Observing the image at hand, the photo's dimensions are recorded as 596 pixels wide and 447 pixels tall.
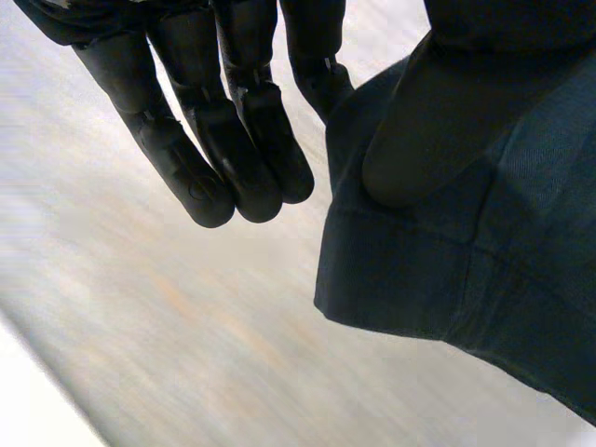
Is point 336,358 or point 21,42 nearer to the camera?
point 336,358

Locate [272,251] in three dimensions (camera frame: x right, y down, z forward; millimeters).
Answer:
(-44, 42, 605)

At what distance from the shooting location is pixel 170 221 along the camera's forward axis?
633 mm

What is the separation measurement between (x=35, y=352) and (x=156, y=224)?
11.66 inches

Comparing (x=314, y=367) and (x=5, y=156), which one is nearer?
(x=314, y=367)

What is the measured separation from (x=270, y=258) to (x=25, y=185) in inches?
19.02

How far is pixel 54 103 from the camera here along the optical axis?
2.267 feet

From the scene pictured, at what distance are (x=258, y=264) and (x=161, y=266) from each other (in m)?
0.168

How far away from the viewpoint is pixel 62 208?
657 mm

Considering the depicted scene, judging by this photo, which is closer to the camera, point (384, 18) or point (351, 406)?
point (351, 406)

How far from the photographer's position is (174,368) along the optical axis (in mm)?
587

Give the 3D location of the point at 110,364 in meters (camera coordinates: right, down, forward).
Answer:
(-0.312, 0.229, 0.601)

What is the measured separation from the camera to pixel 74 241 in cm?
64.5

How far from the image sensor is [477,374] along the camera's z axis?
1.777ft

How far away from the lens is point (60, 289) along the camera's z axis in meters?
0.633

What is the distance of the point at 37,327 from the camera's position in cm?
62.6

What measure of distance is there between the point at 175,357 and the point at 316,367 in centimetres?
22.8

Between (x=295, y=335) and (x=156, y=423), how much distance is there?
10.19 inches

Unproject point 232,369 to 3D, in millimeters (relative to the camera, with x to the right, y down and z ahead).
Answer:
(-105, 226, 576)

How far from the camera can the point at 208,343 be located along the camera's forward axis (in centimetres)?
58.9

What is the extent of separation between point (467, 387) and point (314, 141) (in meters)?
0.456
